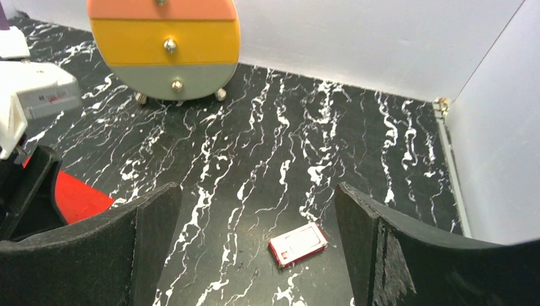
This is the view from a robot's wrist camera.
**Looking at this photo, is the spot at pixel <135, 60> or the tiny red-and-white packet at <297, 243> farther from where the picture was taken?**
the spot at pixel <135, 60>

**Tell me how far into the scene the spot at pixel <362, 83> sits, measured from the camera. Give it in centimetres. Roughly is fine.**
65cm

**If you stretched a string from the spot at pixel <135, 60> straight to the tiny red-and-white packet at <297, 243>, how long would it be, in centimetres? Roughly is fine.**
39cm

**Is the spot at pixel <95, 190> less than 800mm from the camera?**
yes

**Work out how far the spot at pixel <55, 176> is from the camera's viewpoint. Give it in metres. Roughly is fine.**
0.22m

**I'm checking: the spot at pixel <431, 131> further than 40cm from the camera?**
yes

